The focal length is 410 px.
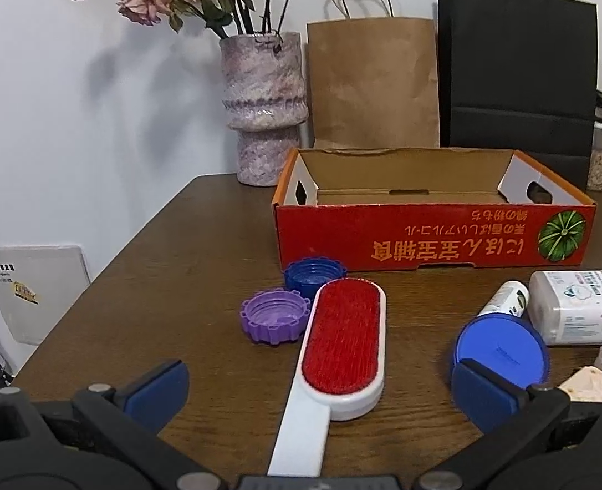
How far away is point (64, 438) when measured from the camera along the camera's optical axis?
80 millimetres

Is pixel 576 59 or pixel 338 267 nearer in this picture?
pixel 338 267

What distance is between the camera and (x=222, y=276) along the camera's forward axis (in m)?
0.404

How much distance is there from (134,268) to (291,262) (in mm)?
186

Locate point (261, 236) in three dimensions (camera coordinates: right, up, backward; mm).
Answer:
(-46, 10, -481)

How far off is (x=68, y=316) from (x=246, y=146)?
0.383 metres

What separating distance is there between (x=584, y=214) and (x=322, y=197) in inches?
13.58

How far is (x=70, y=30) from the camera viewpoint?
0.660 m

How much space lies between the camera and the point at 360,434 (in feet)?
0.736

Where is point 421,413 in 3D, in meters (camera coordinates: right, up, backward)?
(0.074, -0.104, -0.233)

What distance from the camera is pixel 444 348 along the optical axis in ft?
0.935

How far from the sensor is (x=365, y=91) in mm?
607

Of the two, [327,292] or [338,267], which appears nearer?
[327,292]

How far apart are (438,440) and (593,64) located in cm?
61.1

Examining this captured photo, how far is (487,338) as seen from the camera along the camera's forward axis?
0.243 metres

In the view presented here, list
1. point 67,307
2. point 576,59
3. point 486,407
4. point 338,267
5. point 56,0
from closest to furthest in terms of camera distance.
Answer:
point 486,407
point 338,267
point 576,59
point 56,0
point 67,307

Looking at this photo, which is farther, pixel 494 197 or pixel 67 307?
pixel 67 307

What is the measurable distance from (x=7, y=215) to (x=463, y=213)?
104.0 centimetres

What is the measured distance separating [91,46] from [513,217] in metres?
0.785

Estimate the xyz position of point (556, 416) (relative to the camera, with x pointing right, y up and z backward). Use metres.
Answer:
(0.056, -0.038, -0.073)

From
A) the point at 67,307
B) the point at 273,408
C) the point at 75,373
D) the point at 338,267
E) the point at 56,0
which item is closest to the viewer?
the point at 273,408

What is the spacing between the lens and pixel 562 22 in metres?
0.469

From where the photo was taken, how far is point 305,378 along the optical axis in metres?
0.235
